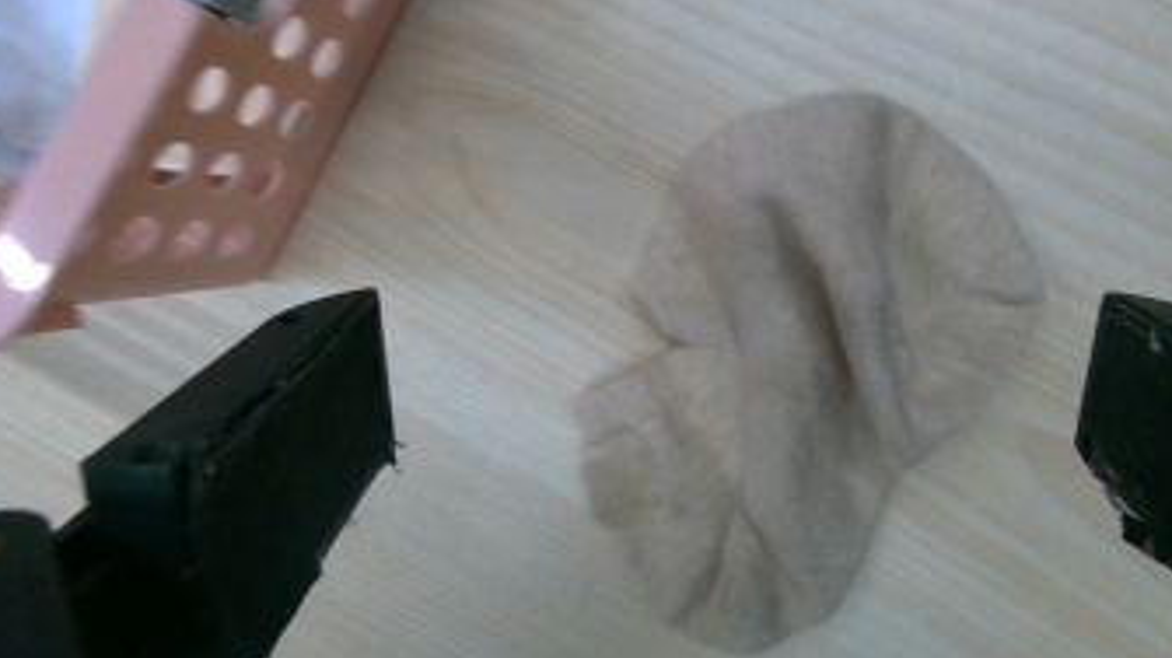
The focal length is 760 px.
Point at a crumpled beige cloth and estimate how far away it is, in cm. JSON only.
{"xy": [816, 362], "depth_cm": 18.1}
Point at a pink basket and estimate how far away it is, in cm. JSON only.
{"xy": [187, 117], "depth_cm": 13.0}
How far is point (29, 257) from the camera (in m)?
0.106
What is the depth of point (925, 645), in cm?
18.1
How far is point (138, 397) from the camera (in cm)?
19.2
